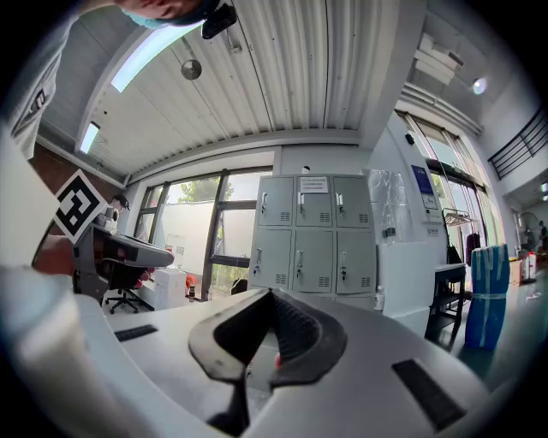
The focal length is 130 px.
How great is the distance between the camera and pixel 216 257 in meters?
1.71

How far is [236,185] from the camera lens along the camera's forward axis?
2.03 metres

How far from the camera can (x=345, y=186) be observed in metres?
0.92

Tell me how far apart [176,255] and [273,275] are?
1.30 m

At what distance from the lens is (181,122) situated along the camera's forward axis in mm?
1348

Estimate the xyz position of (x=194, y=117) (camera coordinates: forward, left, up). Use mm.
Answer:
(1316, 1093, 1463)

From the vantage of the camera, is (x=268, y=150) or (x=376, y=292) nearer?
(x=376, y=292)

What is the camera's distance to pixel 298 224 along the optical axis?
0.91 metres

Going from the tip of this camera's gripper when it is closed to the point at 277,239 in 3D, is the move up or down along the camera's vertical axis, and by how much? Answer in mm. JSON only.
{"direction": "down", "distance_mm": 56}

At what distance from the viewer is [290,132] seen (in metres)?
1.59

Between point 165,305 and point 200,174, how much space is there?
2.22 meters

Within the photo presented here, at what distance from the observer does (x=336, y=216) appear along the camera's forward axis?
2.866ft

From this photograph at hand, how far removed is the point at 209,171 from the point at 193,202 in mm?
631

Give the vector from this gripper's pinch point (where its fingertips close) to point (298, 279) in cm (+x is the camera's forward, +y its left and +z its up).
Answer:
(70.5, -16.6, -31.5)

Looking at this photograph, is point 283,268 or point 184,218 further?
point 184,218

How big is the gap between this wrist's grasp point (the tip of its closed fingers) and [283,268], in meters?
0.79

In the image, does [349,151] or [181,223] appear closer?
[349,151]

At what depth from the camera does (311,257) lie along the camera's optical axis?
83.5 cm

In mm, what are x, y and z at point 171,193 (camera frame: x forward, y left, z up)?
(2330, 2213, 650)

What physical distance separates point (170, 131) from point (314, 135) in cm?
217.9

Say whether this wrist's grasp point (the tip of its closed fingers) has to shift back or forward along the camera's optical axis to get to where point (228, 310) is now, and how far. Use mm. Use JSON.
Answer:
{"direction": "back", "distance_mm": 36}

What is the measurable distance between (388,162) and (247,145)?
200.7cm

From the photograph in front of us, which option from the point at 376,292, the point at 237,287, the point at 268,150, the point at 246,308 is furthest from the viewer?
the point at 268,150

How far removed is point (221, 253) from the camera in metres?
1.79

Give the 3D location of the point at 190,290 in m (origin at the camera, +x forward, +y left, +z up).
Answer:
(1.557, 1.209, -0.963)

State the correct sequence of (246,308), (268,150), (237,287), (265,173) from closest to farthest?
1. (246,308)
2. (237,287)
3. (268,150)
4. (265,173)

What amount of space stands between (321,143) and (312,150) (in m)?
0.20
